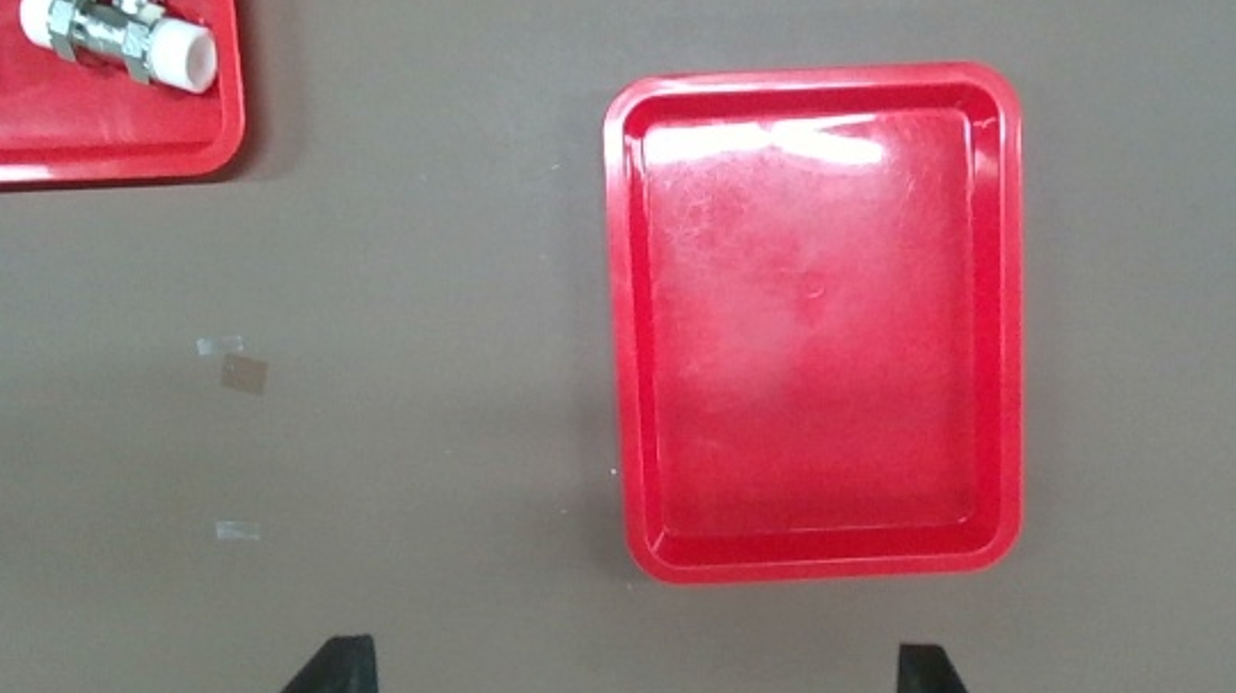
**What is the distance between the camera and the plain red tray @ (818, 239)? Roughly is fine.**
roughly 59 centimetres

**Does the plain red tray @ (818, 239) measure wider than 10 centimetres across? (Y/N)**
Y

